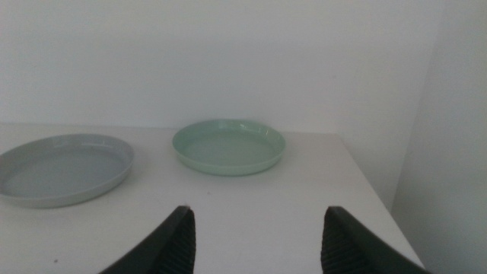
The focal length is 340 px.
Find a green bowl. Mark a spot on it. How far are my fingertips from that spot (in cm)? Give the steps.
Where the fingertips would meet: pixel (259, 231), depth ≈ 11.9 cm
Green bowl: pixel (225, 148), depth ≈ 59.4 cm
Ahead = object depth - fingertip depth = 59.4 - 11.9 = 47.5 cm
Right of the fingertips ≈ -2.9 cm
Down from the fingertips ≈ -1.6 cm
Straight-line distance = sqrt(ahead^2 + right^2 + down^2) = sqrt(47.5^2 + (-2.9)^2 + (-1.6)^2) = 47.6 cm
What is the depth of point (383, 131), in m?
0.667
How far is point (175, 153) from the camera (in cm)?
56.7
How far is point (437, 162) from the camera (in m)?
0.574
